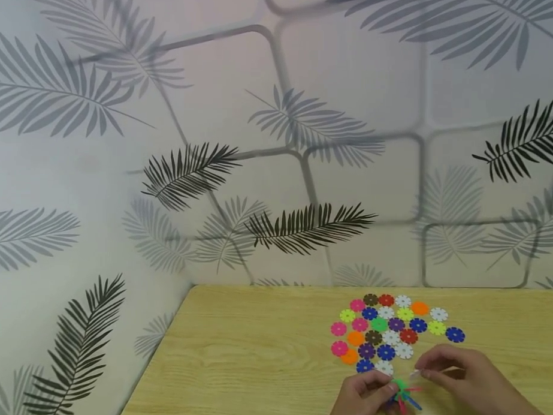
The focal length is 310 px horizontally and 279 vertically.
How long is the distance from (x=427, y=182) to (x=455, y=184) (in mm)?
43

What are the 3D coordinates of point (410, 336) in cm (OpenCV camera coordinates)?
(25.8, 27.3, 57.7)

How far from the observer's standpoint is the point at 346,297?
27.02 inches

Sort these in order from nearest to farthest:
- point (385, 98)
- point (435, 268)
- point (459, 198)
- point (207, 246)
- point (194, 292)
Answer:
point (385, 98) → point (459, 198) → point (435, 268) → point (207, 246) → point (194, 292)

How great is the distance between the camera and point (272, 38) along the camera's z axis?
1.369 ft

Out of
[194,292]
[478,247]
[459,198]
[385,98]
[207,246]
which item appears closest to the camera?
[385,98]

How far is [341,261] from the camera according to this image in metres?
0.672

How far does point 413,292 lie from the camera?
25.58 inches

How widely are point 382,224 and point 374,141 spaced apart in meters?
0.193

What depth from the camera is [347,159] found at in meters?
0.508

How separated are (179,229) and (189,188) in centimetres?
14.3

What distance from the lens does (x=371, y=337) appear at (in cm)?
59.3

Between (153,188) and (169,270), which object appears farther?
(169,270)

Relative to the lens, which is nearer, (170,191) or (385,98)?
(385,98)

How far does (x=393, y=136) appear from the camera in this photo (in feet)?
1.542

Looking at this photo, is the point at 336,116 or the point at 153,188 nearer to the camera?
the point at 336,116

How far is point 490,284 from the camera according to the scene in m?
0.609

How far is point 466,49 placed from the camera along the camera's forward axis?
377mm

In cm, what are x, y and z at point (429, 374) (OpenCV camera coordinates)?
(22.8, 27.5, 44.4)

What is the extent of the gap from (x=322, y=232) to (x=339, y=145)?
0.713 ft

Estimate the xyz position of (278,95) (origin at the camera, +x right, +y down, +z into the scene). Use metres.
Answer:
(0.004, -0.184, 0.463)

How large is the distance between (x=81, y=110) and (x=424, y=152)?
0.560 metres

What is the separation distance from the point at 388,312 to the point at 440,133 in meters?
0.403
